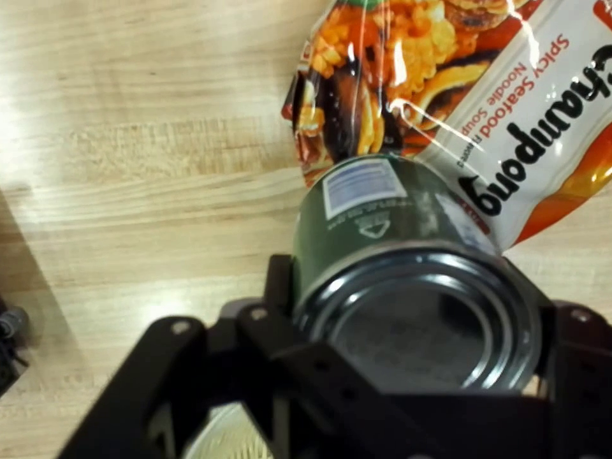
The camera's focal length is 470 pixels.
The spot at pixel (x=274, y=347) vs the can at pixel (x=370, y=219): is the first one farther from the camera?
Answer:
no
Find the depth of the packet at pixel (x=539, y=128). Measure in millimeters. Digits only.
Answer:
170
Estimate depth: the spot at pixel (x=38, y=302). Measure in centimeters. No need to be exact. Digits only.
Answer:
24
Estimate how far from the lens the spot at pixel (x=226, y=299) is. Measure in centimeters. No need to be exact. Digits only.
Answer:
24
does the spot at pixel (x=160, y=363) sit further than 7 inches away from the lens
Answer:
no
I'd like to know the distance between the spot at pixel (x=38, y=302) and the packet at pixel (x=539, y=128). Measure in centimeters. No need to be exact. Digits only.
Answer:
24
